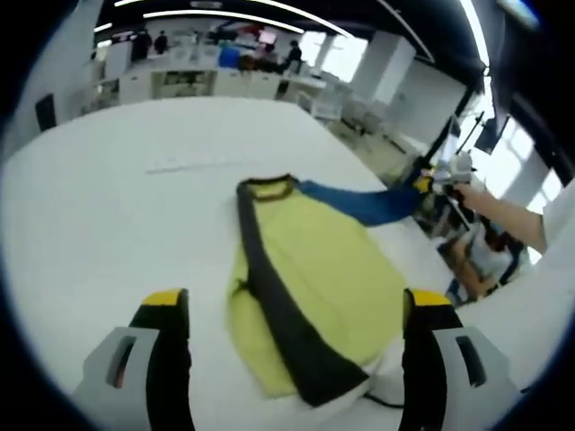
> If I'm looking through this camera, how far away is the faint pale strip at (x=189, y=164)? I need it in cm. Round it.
40 cm
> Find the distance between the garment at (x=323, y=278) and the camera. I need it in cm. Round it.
32 cm
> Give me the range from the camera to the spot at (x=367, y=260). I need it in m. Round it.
0.38 m
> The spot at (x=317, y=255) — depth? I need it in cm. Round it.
35 cm
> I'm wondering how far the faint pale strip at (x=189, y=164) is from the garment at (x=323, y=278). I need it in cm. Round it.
39 cm
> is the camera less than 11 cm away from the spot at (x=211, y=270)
no
